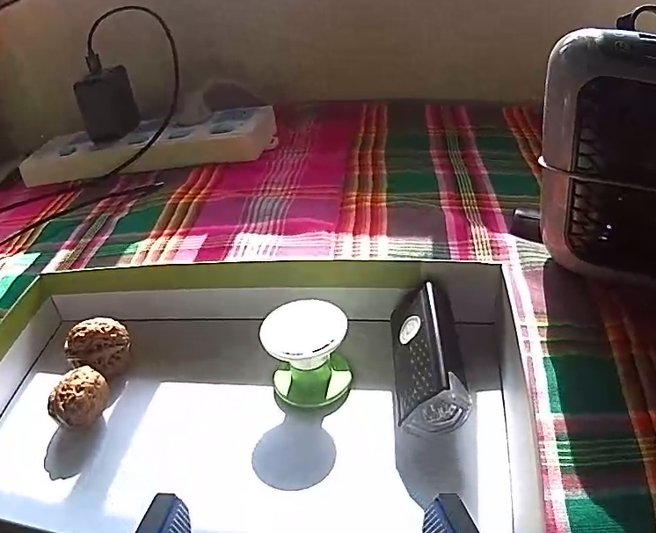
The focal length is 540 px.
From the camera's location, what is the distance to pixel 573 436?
0.634 feet

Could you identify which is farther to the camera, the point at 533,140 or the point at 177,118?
the point at 177,118

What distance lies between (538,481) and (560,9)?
47.9 centimetres

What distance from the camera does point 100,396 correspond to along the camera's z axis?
0.214 metres

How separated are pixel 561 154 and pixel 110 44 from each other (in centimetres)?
49.2

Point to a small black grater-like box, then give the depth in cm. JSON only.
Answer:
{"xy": [425, 361], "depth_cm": 19.9}

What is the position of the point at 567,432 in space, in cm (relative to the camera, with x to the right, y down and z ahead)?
(9.8, 6.3, 19.5)

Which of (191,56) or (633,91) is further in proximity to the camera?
(191,56)

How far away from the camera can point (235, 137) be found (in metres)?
0.433

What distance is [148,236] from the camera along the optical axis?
1.171ft

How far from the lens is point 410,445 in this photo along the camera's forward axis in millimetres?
196

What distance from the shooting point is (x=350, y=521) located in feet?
0.564

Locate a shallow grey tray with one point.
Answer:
[521,414]

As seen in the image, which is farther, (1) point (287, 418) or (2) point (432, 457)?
(1) point (287, 418)

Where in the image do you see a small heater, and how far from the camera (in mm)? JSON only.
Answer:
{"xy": [649, 150], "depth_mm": 218}

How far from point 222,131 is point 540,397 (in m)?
0.336

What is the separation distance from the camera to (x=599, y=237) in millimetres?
250

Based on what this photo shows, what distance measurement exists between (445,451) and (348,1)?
1.474ft

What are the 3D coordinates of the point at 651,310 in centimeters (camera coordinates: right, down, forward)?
(17.1, 1.6, 24.9)

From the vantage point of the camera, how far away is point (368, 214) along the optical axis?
34.7 centimetres
